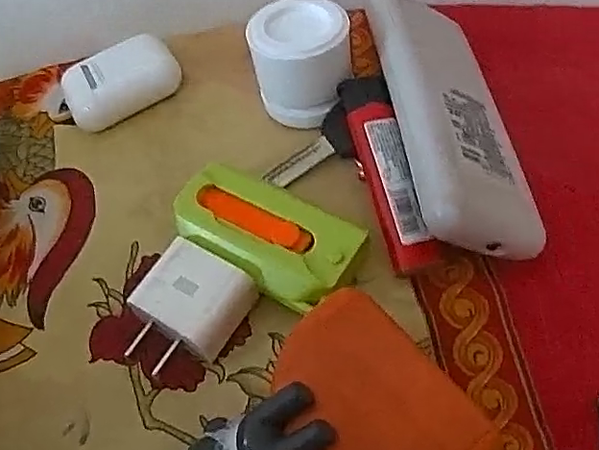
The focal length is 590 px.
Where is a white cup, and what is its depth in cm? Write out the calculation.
Pixel: (300, 36)
Edges: (254, 64), (351, 60)
Span in pixels = sqrt((351 - 254)^2 + (64 - 60)^2) = 97 px
Actual span ≈ 3.8 cm
Distance = focal length * actual span / span in pixels = 590 * 3.8 / 97 = 23.1 cm
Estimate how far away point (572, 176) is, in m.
0.219
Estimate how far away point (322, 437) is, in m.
0.151
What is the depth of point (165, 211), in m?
0.232
